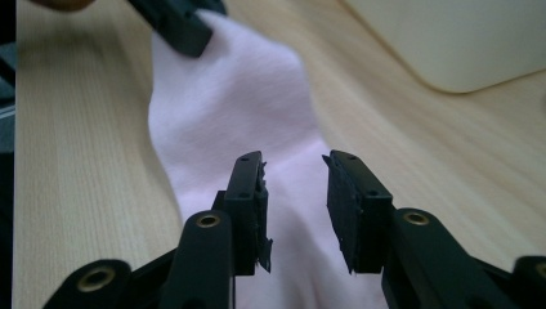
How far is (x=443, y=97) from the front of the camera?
7.00 inches

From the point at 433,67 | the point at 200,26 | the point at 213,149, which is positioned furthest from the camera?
the point at 433,67

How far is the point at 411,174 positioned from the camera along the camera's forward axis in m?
0.15

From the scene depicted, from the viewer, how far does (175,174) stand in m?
0.14

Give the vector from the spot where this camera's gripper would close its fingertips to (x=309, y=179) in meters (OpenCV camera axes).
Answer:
(0.010, 0.006, 0.029)

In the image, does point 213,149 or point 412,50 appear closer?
point 213,149

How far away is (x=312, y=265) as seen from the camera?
0.12 metres

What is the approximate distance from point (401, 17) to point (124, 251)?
20.8cm

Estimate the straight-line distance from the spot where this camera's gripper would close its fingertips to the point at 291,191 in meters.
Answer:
0.02

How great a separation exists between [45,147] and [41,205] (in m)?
0.04

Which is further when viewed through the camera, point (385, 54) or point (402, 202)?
point (385, 54)

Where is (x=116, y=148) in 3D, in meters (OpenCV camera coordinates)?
(-0.090, -0.003, 0.161)

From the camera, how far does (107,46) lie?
0.712ft

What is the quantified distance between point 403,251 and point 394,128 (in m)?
0.12

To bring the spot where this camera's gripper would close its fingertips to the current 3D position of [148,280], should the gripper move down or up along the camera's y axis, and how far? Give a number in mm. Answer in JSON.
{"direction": "down", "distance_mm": 20}

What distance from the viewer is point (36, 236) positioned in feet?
0.44

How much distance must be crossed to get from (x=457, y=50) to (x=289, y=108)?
101mm

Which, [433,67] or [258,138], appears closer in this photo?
[258,138]

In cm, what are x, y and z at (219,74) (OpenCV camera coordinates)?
(-2.5, -3.7, 13.0)

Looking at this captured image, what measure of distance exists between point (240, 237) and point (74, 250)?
4.13 inches

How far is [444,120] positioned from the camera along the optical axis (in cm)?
16.7

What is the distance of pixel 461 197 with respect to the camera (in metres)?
0.14

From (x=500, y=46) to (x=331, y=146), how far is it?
101 mm

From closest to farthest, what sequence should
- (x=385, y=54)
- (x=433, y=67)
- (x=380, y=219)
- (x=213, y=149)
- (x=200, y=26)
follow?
(x=380, y=219) → (x=200, y=26) → (x=213, y=149) → (x=433, y=67) → (x=385, y=54)

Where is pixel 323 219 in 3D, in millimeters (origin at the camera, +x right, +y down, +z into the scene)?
(24, 30, 129)

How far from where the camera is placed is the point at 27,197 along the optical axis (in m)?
0.14

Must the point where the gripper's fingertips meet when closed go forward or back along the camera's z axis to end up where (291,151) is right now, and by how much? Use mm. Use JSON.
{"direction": "forward", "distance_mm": 42}
